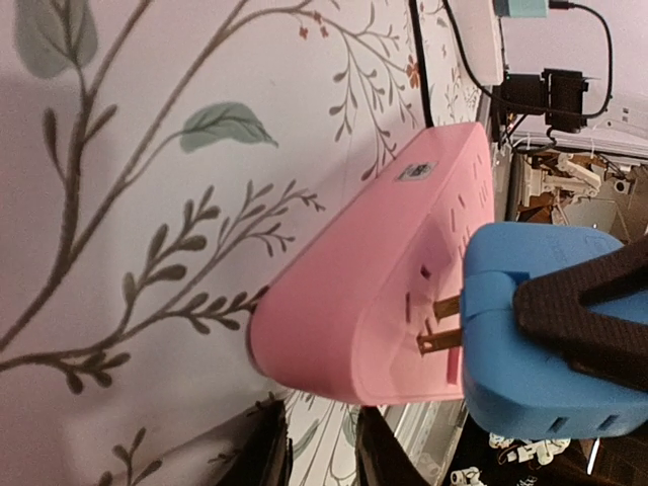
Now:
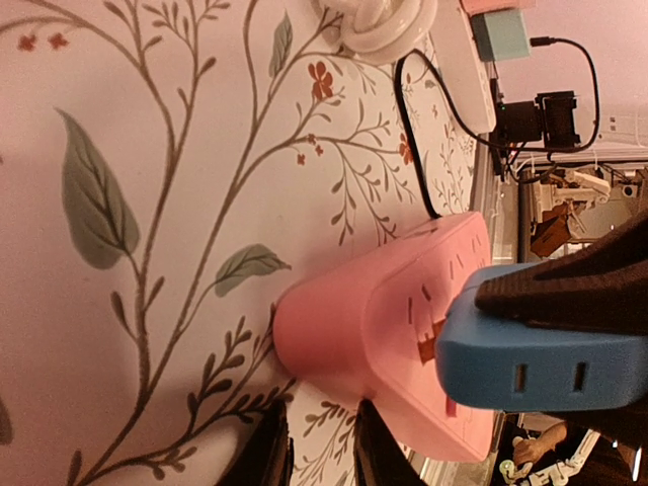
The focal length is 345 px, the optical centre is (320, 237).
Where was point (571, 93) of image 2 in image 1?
[579, 74]
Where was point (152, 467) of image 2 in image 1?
[66, 372]
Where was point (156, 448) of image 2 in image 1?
[72, 346]
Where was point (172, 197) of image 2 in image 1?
[148, 19]
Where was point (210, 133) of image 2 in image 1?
out of view
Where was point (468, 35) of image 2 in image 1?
out of view
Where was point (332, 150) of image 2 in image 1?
[338, 38]
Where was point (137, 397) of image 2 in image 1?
[53, 262]
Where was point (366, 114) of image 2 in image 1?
[376, 19]
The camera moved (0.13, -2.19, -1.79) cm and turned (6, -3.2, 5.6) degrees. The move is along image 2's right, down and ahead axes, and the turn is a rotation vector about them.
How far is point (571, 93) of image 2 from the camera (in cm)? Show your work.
Match in image 1: (579, 74)
Lens distortion: too large to triangulate
Depth ≈ 36.0 cm
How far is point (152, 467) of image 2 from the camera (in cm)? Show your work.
Match in image 1: (66, 372)
Lens distortion: too large to triangulate
Depth ≈ 6.1 cm
